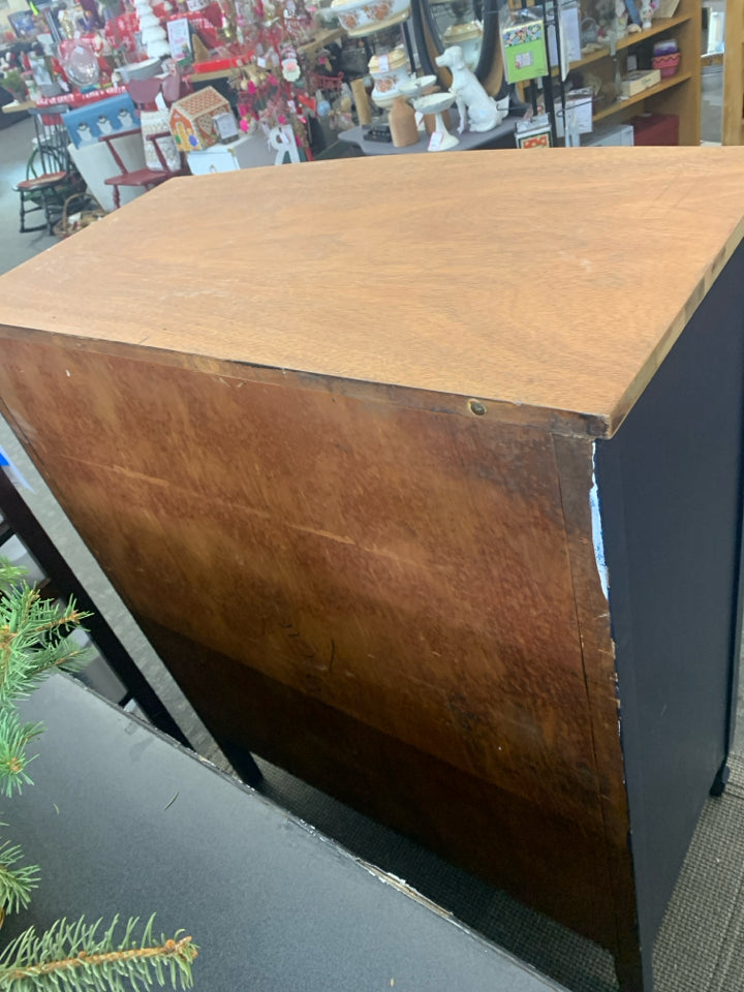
<question>distance camera the gingerbread house ornament</question>
<answer>428 cm</answer>
<question>Estimate the gingerbread house ornament's real width, not how big it looks in the image.</question>
<answer>24 cm</answer>
